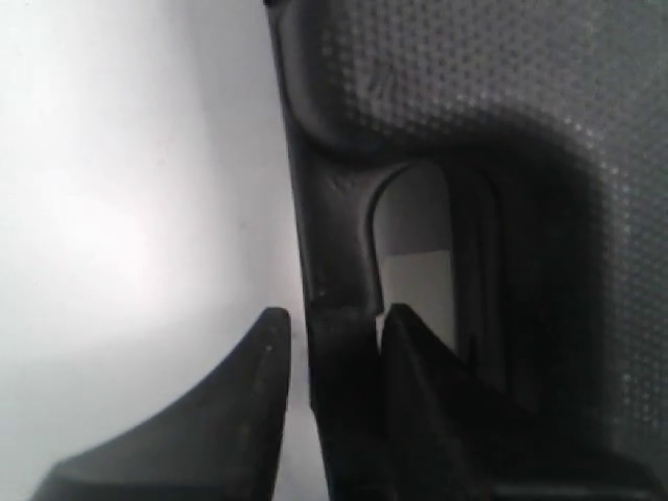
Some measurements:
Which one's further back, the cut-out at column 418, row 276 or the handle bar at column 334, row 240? cut-out
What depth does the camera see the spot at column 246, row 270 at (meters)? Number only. 0.139
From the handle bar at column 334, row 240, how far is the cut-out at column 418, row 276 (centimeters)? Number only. 4.9
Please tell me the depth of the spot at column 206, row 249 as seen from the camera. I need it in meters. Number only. 0.137
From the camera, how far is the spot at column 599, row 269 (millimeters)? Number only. 87
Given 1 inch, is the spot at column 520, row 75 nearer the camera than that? No
